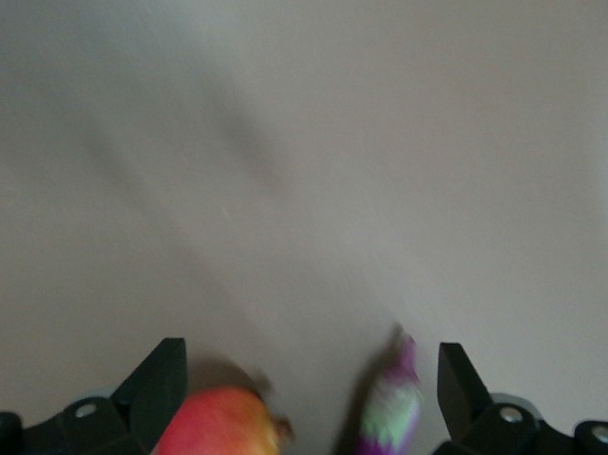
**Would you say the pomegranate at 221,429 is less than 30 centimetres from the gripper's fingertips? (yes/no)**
Yes

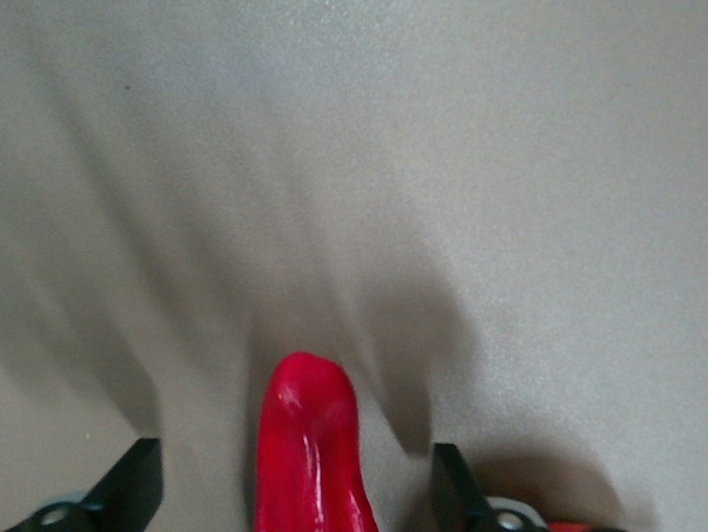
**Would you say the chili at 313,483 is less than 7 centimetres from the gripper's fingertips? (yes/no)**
Yes

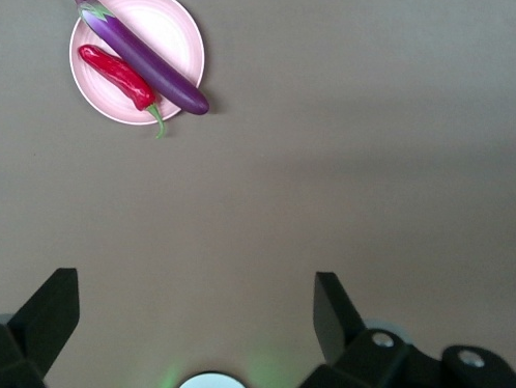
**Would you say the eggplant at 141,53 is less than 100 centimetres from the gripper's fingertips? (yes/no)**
Yes

